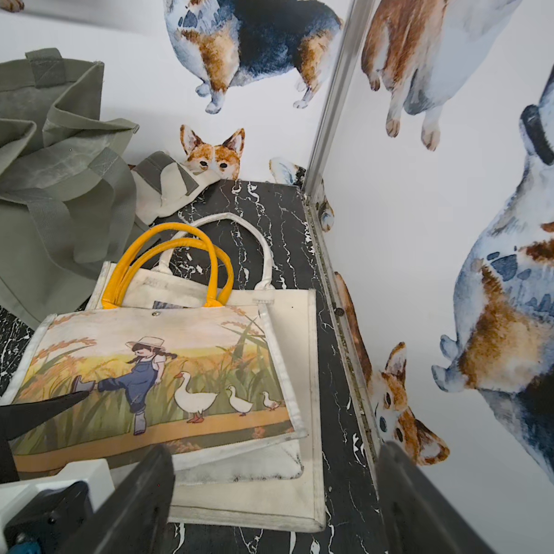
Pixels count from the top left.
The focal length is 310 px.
how about the bag near (27, 185), up or down from the tool axis in the gripper cam? up
In this picture, the bag near (27, 185) is left of the gripper or right? left
What is the depth gap between the gripper fingertips and the bag near (27, 185), along the approach direction only? No need to be exact. 32 cm
